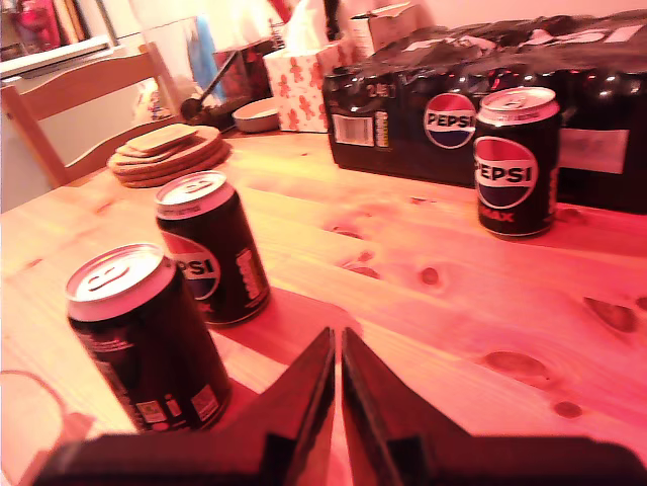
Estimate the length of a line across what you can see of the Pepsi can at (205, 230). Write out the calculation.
Actual size ≈ 12.2 cm
Endpoints: (185, 176), (239, 320)
Size in the image = sqrt((239 - 185)^2 + (320 - 176)^2) = 154 px
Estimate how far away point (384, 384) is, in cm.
9.6
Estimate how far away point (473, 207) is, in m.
0.464
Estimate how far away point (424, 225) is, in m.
0.454
